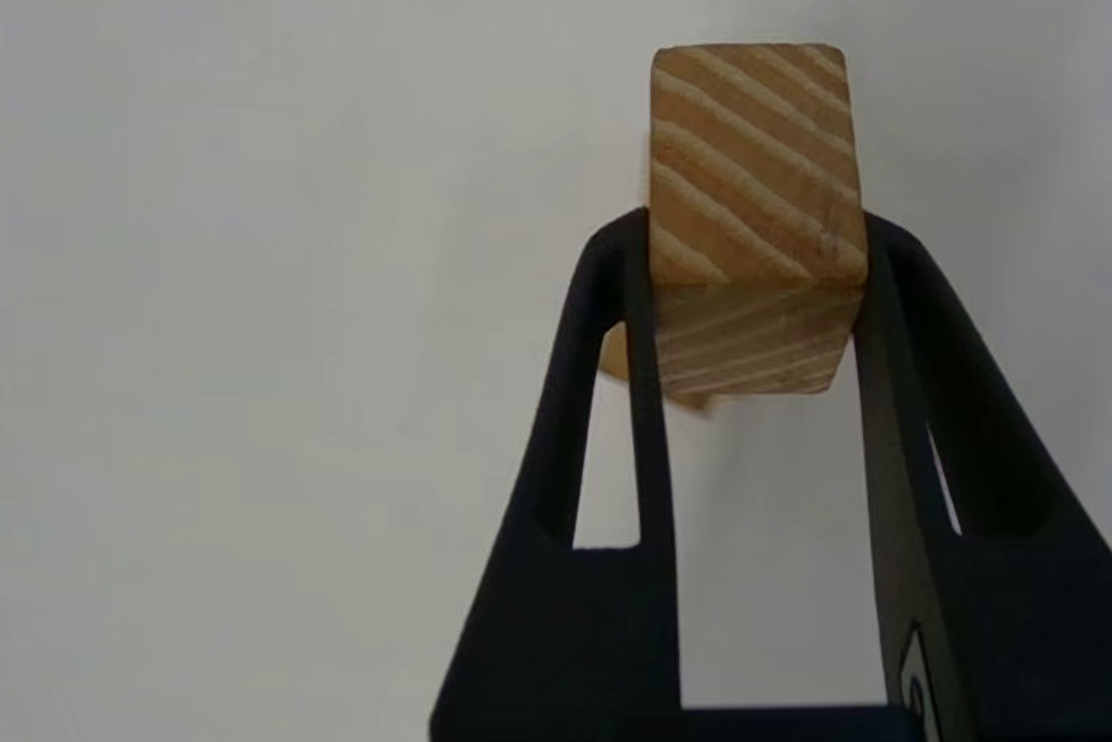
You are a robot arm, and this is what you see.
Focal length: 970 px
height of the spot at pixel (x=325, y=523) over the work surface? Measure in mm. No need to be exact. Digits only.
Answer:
0
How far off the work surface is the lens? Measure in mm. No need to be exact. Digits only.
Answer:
259
